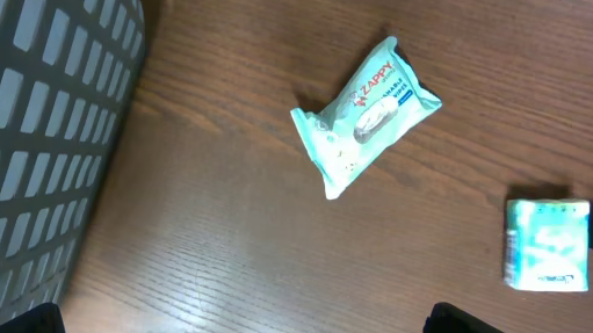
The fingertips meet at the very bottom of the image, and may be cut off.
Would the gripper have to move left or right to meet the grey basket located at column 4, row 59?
Looks like left.
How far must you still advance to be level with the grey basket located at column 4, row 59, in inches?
Something like 3.7 inches.
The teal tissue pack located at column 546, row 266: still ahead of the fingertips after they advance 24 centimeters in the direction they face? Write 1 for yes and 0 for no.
0
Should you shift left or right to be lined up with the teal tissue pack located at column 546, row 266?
For the teal tissue pack located at column 546, row 266, it's right.
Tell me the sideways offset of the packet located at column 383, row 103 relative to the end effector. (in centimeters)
Around 11.2 centimeters to the right.
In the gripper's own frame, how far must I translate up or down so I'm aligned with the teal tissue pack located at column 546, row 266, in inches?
The TCP, moving up or down in the tool frame to center on the teal tissue pack located at column 546, row 266, needs to go 4.5 inches down.
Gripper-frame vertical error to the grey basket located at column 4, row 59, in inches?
The up/down move of the end effector in its own frame that lines it up with the grey basket located at column 4, row 59 is 2.1 inches up.
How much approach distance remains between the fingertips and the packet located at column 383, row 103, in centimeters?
Estimated 22.8 centimeters.
